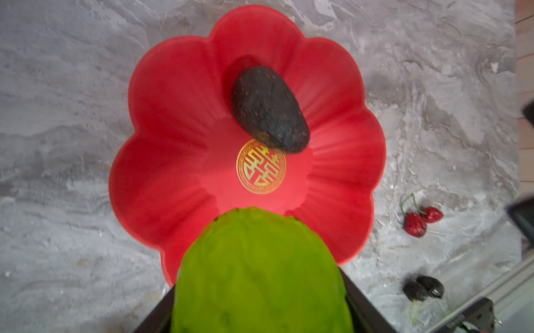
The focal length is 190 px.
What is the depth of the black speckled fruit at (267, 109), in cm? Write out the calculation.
Actual span ~ 8.6 cm
Opposite edges: (239, 74), (300, 152)
Span in pixels = sqrt((300 - 239)**2 + (152 - 74)**2) = 99 px
Depth = focal length * actual span / span in pixels = 190 * 8.6 / 99 = 16.5 cm
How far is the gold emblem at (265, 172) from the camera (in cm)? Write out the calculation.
Actual span ~ 5.9 cm
Opposite edges: (237, 158), (282, 180)
Span in pixels = sqrt((282 - 237)**2 + (180 - 158)**2) = 50 px
Depth = focal length * actual span / span in pixels = 190 * 5.9 / 50 = 22.4 cm
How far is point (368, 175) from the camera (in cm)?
21.0
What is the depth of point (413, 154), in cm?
28.9
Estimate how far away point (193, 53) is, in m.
0.15
